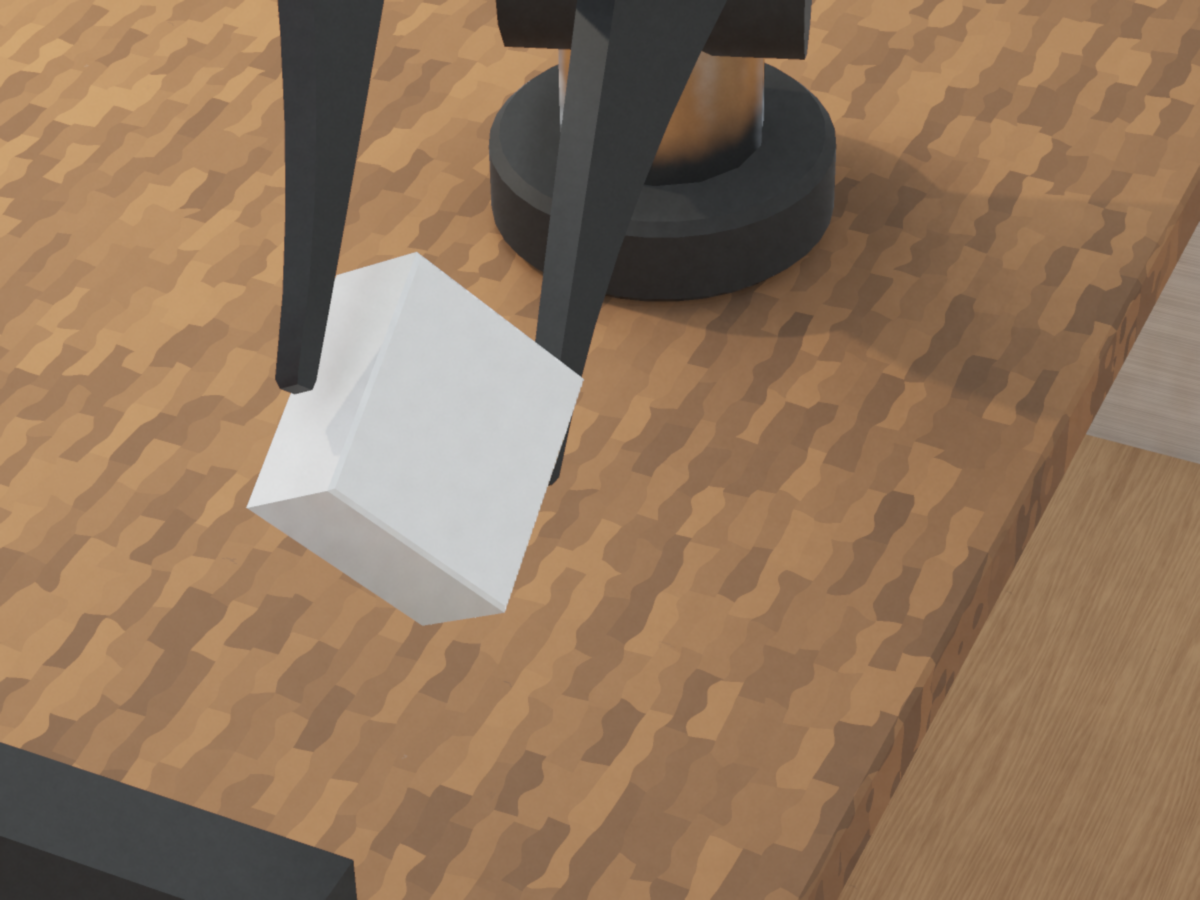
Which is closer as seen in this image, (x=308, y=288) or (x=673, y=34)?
(x=308, y=288)

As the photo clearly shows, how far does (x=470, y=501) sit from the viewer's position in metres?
0.582

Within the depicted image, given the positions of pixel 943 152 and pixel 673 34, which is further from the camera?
pixel 943 152

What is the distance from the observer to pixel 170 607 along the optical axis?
99.5cm

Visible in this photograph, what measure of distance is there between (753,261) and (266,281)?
0.584 feet

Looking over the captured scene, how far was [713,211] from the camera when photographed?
110.3 centimetres

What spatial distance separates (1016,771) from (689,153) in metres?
0.997

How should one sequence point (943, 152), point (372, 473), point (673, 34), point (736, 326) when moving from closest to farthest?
point (372, 473), point (673, 34), point (736, 326), point (943, 152)

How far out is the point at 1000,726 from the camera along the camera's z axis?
2.057 meters

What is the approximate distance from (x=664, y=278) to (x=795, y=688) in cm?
20.4

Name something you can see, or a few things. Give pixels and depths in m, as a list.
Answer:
- block (419, 443): 0.575 m

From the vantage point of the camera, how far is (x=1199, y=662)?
2.103 meters

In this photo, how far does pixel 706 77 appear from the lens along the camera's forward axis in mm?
1091

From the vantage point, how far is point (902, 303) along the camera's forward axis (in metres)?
1.118

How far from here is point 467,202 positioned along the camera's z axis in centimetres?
117.2

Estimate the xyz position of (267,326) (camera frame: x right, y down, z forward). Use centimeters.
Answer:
(-11.9, -4.4, 111.2)

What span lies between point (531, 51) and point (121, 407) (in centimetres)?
26.9

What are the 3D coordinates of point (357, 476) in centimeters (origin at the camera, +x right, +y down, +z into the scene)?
(-4.4, 0.5, 56.4)
